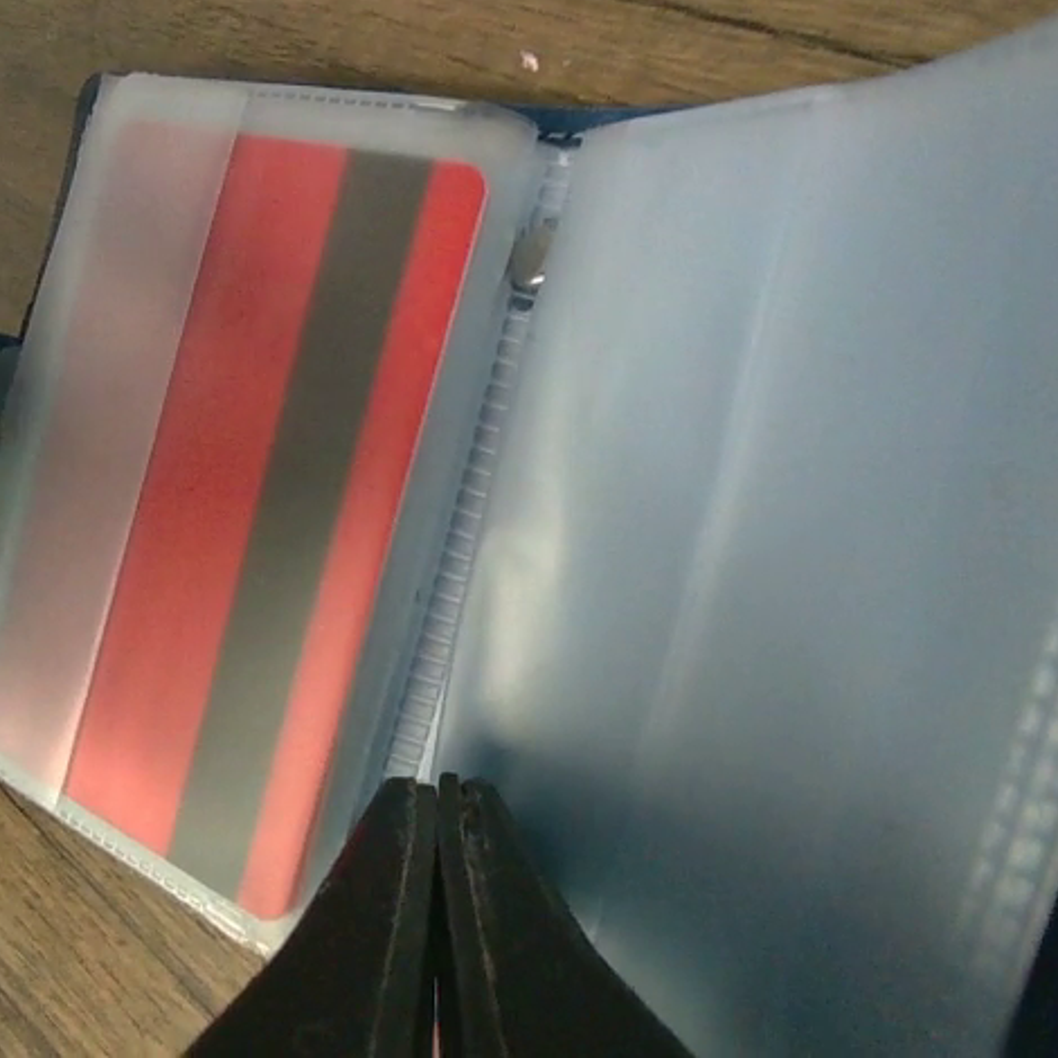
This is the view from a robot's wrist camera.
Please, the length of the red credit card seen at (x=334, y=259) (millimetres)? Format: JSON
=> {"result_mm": 84}
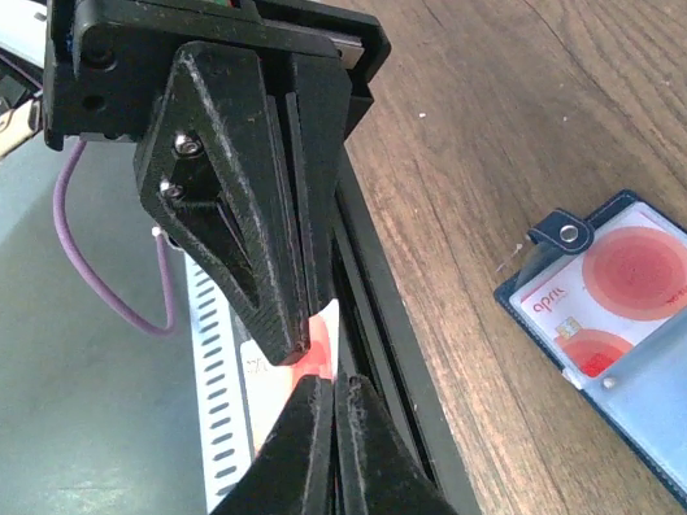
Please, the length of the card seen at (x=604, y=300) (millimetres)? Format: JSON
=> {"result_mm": 92}
